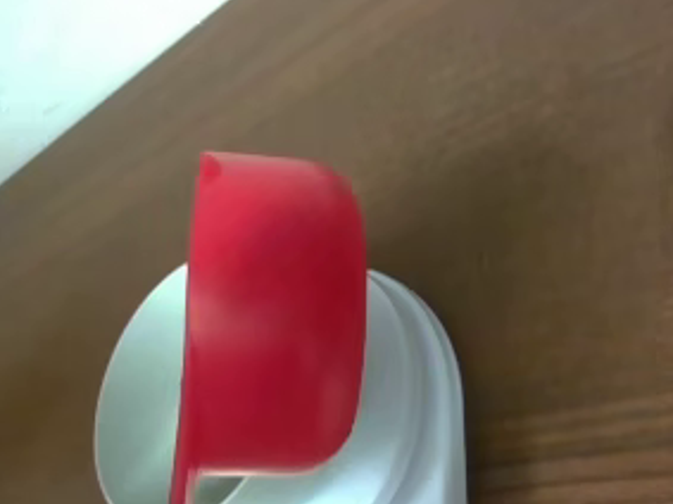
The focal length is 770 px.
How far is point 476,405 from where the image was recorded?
0.322m

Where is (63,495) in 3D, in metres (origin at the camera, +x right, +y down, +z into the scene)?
(-0.180, 0.161, 0.480)

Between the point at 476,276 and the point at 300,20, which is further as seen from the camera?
the point at 300,20

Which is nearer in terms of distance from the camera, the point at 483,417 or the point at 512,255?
the point at 483,417

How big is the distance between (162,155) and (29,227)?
0.202 m

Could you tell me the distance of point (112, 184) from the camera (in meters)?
0.616

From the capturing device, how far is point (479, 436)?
1.034 ft

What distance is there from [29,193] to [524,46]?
51.4 centimetres

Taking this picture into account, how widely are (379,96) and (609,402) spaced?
219 mm

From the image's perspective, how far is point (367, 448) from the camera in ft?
0.976

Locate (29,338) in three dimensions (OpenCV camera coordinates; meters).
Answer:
(-0.252, 0.071, 0.602)

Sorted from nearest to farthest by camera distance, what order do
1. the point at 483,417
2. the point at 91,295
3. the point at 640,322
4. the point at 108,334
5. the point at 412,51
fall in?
the point at 640,322
the point at 483,417
the point at 412,51
the point at 108,334
the point at 91,295

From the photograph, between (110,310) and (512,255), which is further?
(110,310)

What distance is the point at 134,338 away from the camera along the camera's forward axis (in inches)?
13.72

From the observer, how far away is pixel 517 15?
1.320 feet

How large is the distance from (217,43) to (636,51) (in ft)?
1.094

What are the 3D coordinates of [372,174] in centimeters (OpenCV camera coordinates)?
(1.7, -4.0, 41.9)

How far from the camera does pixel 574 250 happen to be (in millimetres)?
325

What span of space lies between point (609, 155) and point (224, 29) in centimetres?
34.9

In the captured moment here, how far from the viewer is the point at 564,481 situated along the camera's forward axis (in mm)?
287

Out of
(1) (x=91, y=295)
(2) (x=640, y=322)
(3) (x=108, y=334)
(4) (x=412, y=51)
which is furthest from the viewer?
(1) (x=91, y=295)

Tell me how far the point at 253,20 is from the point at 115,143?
16.3 cm

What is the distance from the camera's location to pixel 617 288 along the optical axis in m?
0.307
